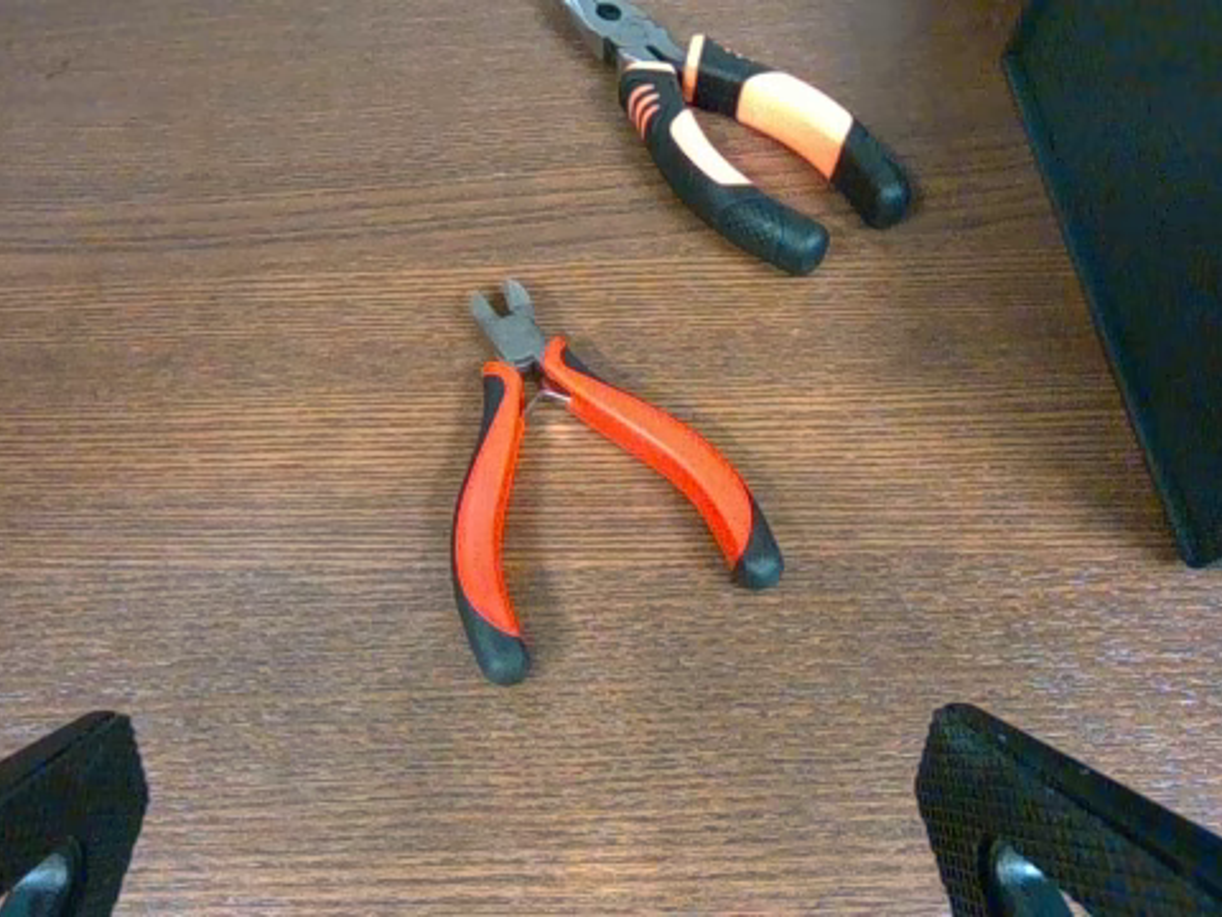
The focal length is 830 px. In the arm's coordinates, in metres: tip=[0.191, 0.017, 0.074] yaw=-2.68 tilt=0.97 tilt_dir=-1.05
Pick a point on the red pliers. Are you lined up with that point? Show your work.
Red pliers: pixel (645, 431)
Spot straight below the gripper: (563, 828)
Offset right in the picture ~ 0.021 m
Offset up in the picture ~ 0.088 m
Picture right, in the arm's axes = (cos(yaw), sin(yaw)) = (cos(-2.68), sin(-2.68)) = (-0.895, -0.445)
Picture up, in the arm's axes = (-sin(yaw), cos(yaw)) = (0.445, -0.895)
Move = offset right * picture right + offset up * picture up = 0.021 * (-0.895, -0.445) + 0.088 * (0.445, -0.895) = (0.020, -0.088) m
Goal = tip + move = (0.191, 0.017) + (0.020, -0.088) = (0.211, -0.071) m
Length of the move = sqrt(0.020**2 + (-0.088)**2) = 0.090 m
Lined up (within 0.02 m)? 0.090 >= 0.02, so no
